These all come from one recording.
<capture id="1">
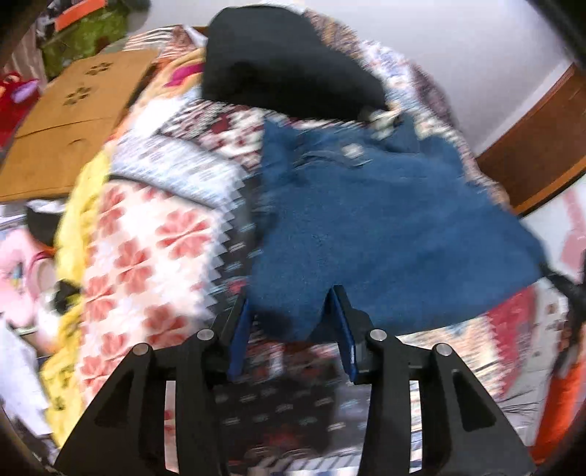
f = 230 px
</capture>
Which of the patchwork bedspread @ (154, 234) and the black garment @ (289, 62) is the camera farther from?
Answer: The black garment.
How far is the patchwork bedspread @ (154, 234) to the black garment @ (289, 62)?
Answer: 222 mm.
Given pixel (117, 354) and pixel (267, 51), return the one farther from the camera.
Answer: Pixel (267, 51).
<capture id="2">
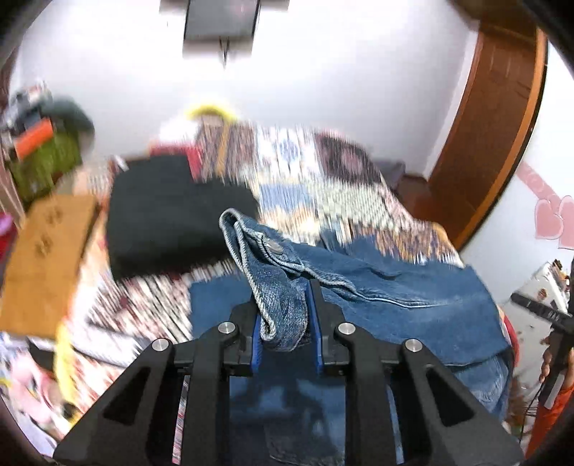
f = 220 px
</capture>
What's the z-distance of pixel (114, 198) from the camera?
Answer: 298 mm.
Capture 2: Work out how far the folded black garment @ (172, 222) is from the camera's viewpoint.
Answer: 275 mm.
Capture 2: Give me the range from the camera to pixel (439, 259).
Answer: 388 mm.
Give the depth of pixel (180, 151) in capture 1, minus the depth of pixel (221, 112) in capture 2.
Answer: -1003 mm.
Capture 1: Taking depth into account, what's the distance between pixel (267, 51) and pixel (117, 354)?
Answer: 330 mm.
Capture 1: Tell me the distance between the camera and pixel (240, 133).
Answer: 213 mm.
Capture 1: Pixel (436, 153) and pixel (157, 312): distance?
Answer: 420 mm.
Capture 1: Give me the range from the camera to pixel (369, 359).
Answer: 68 mm.
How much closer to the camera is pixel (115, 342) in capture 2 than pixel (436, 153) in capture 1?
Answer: 107 mm.
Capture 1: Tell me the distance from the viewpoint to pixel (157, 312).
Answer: 135 mm.
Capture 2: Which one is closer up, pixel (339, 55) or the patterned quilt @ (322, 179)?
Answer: The patterned quilt @ (322, 179).
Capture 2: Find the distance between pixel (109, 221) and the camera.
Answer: 276 mm.
